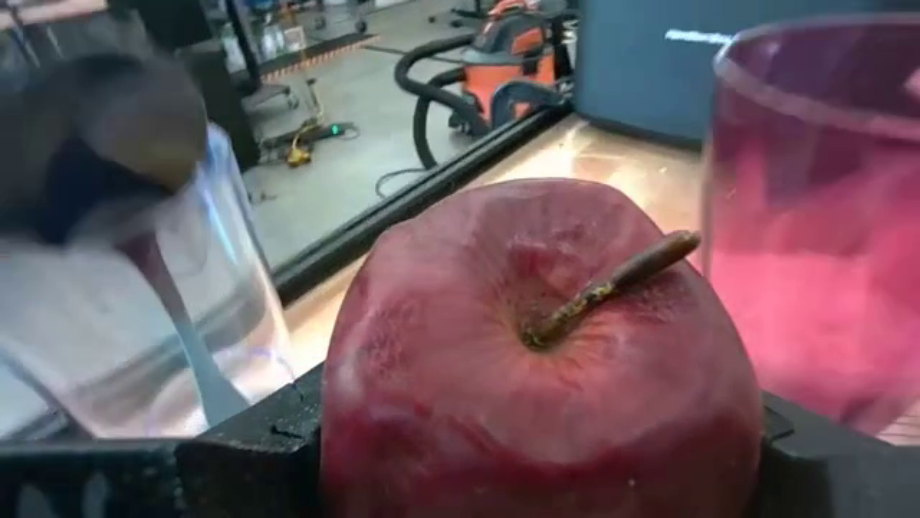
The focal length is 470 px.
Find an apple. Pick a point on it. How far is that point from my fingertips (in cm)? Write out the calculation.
Where the fingertips would meet: pixel (507, 345), depth: about 11.0 cm
Apple: pixel (539, 374), depth: about 5.9 cm
Ahead = object depth - fingertip depth = 5.9 - 11.0 = -5.1 cm
Right of the fingertips: about -0.1 cm
Down from the fingertips: about -0.5 cm
Straight-line distance = sqrt(ahead^2 + right^2 + down^2) = sqrt((-5.1)^2 + (-0.1)^2 + (-0.5)^2) = 5.1 cm
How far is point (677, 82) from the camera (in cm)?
37.9
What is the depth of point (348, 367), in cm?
6.0
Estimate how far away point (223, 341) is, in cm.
14.6
